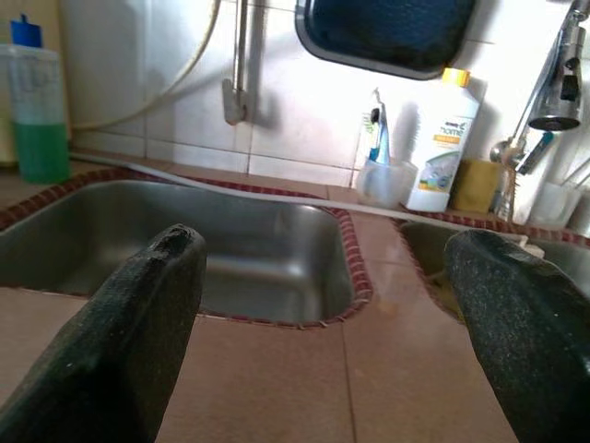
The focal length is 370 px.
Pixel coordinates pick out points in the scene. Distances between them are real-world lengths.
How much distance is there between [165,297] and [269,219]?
0.542 metres

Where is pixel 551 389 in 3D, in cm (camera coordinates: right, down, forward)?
(4.4, 3.0, 6.3)

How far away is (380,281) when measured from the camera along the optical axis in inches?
15.62

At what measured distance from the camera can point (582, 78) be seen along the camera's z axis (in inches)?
16.33

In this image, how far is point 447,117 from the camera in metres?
0.562

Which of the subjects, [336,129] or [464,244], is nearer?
[464,244]

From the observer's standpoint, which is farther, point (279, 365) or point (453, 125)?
point (453, 125)

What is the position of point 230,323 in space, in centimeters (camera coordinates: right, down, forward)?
(-5.3, 8.7, 29.8)

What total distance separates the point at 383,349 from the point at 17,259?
16.26 inches

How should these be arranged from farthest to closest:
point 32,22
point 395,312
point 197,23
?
point 197,23, point 32,22, point 395,312

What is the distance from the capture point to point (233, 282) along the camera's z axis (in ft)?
2.012

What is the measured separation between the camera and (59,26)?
0.583m

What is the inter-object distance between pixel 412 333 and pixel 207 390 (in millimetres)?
181

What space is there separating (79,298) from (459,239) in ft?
1.009

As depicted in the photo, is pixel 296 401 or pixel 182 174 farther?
pixel 182 174

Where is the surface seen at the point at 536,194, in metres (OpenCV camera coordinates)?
(0.406, -0.036, 0.612)

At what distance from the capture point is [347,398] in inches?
9.74

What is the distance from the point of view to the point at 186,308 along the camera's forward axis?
0.084m

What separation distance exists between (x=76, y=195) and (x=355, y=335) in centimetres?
44.1

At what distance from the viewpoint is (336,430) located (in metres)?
0.224

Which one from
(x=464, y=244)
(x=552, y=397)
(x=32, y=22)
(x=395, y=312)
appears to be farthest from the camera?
(x=32, y=22)

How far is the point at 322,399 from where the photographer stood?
0.244m

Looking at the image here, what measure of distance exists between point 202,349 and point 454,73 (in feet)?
1.748
